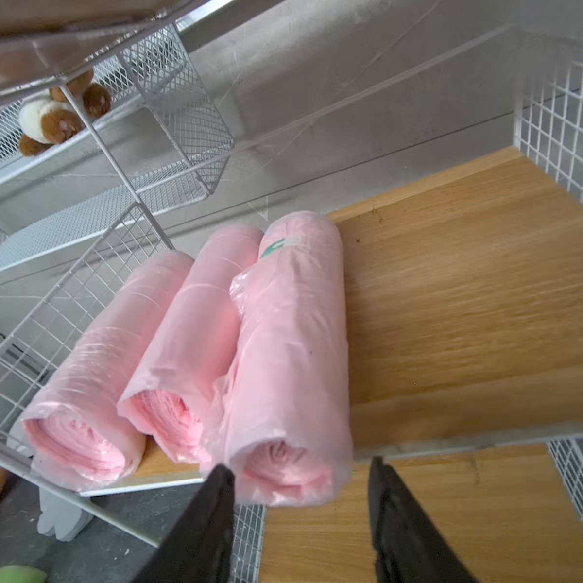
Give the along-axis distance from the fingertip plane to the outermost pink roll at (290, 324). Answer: 46 millimeters
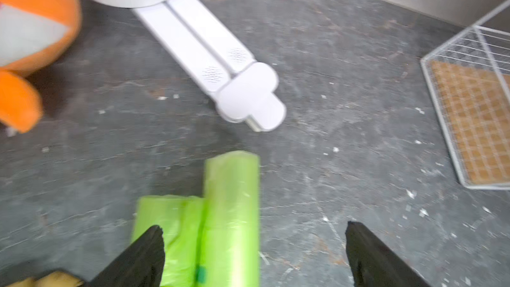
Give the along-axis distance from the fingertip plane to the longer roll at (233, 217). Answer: 62 millimeters
